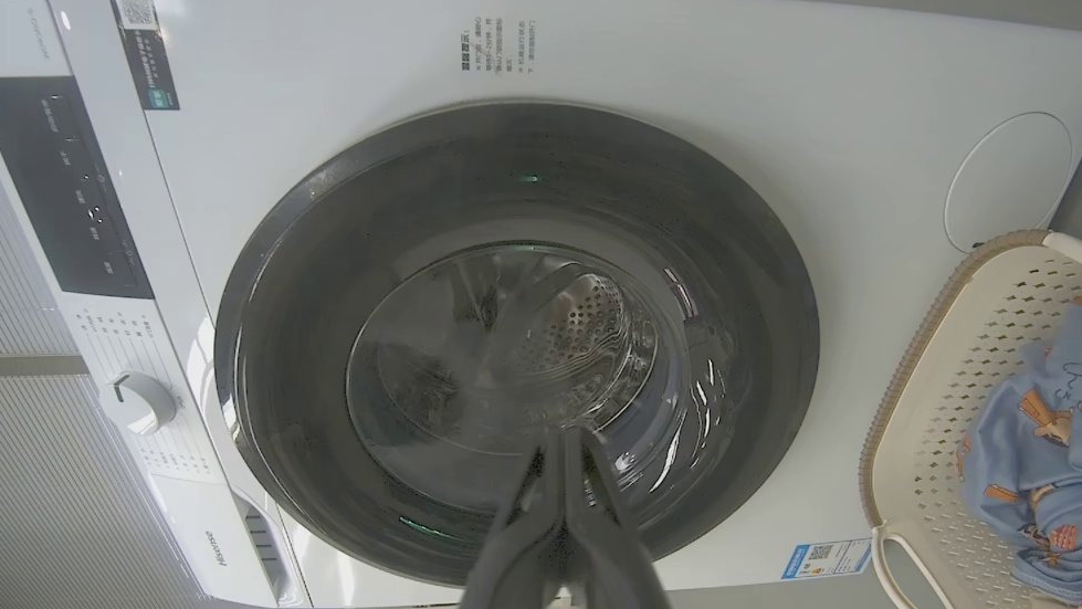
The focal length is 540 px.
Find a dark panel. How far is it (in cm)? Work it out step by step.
Location: (64, 190)
Edge pixels: (22, 78), (102, 296)
Span in the image = sqrt((102 - 22)^2 + (296 - 78)^2) = 232 px
Real span: about 14.6 cm
Depth = focal length * real span / span in the image = 540 * 14.6 / 232 = 34.0 cm
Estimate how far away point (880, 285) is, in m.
0.427
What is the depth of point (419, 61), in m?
0.320
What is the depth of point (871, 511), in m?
0.464
